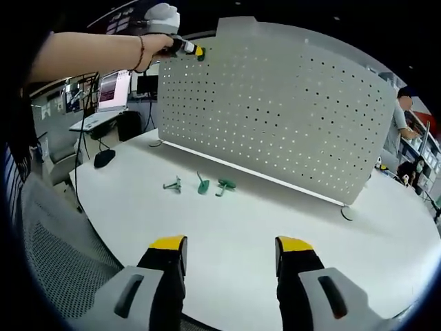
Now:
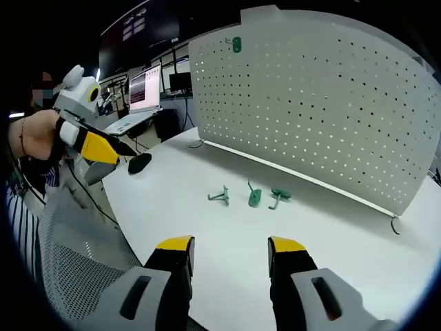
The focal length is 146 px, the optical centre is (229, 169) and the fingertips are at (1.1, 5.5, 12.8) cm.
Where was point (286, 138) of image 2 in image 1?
[243, 140]
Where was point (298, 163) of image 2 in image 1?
[253, 162]
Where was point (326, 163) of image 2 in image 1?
[277, 161]
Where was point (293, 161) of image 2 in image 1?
[248, 160]
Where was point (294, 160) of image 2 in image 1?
[249, 159]
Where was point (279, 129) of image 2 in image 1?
[237, 132]
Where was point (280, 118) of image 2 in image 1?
[238, 122]
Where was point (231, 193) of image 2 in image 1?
[183, 183]
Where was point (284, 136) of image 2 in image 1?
[240, 138]
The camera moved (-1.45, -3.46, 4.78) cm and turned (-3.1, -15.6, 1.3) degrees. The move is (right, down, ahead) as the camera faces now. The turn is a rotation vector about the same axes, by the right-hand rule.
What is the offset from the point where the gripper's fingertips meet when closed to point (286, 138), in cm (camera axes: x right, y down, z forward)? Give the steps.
Match in image 1: (243, 140)
Lens distortion: too large to triangulate
Depth ~ 31.9 cm
Right of the camera ~ 13.5 cm
Down from the camera ~ -7.2 cm
From the fingertips = (right, down, depth) - fingertips = (13.5, -7.2, 31.9) - (1.1, 5.5, 12.8) = (12.4, -12.7, 19.1) cm
Would closing now pinch that exact spot? no
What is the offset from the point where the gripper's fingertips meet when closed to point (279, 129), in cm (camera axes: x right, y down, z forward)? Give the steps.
Match in image 1: (237, 132)
Lens distortion: too large to triangulate
Depth ~ 32.0 cm
Right of the camera ~ 11.7 cm
Down from the camera ~ -9.5 cm
From the fingertips = (right, down, depth) - fingertips = (11.7, -9.5, 32.0) - (1.1, 5.5, 12.8) = (10.6, -15.0, 19.2) cm
Would closing now pinch that exact spot? no
